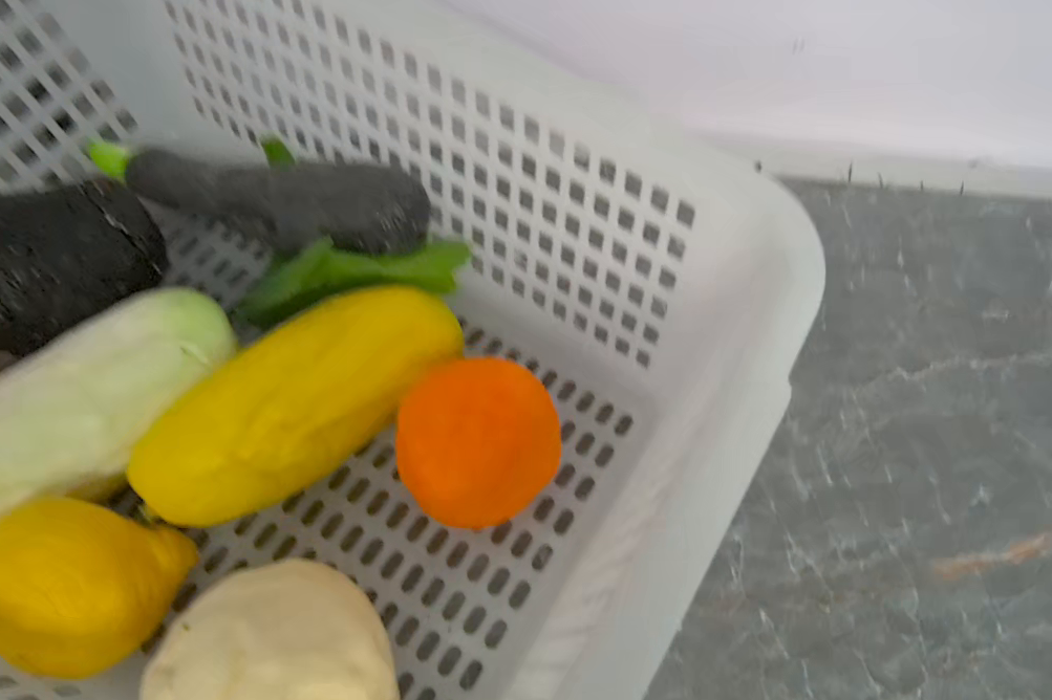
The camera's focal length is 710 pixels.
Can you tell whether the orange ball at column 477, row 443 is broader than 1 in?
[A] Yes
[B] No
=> A
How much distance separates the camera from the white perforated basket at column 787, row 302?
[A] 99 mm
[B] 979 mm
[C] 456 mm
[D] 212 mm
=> D
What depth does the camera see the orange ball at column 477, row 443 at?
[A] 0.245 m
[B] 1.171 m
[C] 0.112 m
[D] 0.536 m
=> A
